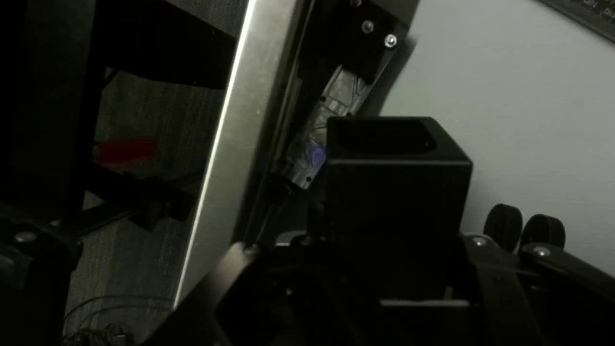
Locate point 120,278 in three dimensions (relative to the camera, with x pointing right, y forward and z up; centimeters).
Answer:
(-67.2, 125.6, -36.9)

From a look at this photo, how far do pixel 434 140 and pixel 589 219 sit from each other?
114 millimetres

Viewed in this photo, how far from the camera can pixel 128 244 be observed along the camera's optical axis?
3.999 ft

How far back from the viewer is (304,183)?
18.8 centimetres

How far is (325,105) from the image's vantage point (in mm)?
180

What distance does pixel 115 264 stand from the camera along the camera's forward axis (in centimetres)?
124.5

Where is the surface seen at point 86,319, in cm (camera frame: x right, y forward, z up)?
(-82.9, 131.5, -53.9)

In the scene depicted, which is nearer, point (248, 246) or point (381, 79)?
point (248, 246)

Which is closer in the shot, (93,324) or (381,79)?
(381,79)

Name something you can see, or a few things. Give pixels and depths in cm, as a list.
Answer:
- black hollow block [399, 192]: 11.6 cm

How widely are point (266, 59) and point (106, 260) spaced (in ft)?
4.494

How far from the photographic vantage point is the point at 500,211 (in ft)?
0.585

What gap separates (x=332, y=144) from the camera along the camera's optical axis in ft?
0.405

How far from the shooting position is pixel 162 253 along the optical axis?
3.951 ft

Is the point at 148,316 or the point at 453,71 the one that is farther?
the point at 148,316

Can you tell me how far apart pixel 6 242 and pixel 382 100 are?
19.9 centimetres

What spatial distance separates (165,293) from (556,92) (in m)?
1.322

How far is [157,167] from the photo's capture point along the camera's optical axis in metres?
1.127
